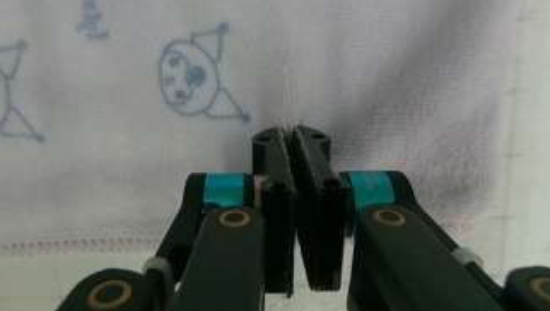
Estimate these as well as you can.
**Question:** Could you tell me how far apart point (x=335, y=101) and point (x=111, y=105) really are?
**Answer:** roughly 6.8 cm

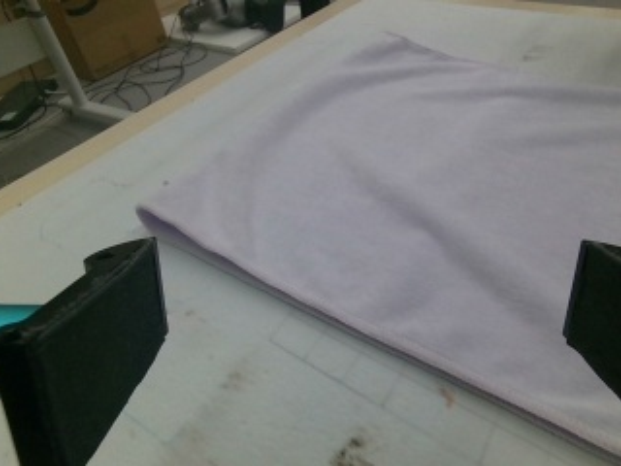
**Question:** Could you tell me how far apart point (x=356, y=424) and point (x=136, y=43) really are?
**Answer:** roughly 244.6 cm

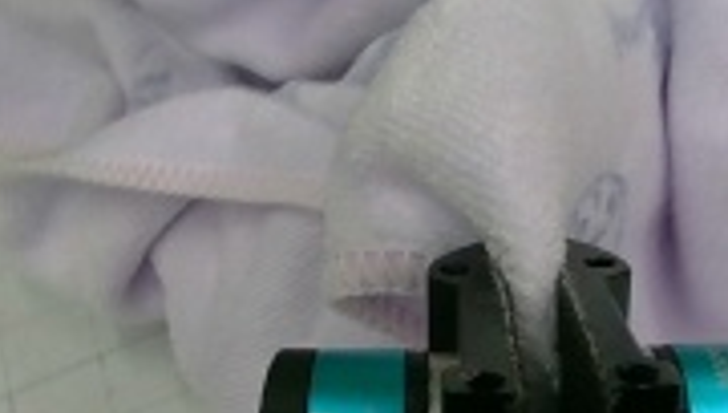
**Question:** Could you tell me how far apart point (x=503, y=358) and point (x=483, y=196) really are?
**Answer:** roughly 3.6 cm

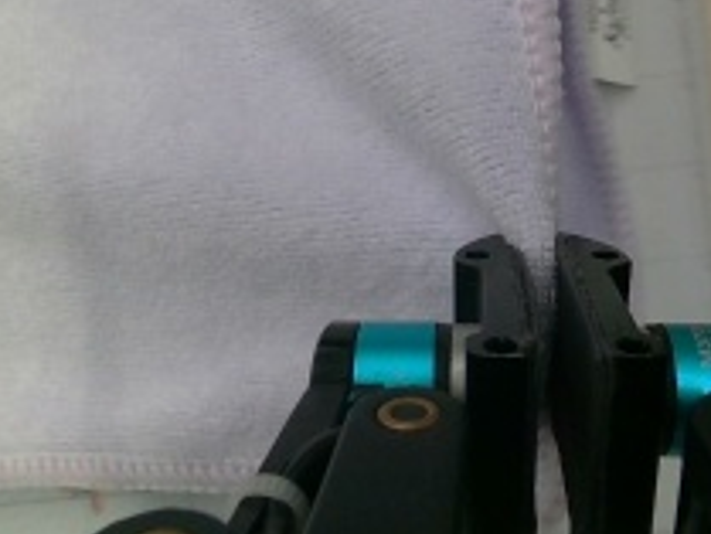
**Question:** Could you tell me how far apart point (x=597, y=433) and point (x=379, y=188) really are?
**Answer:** roughly 7.8 cm

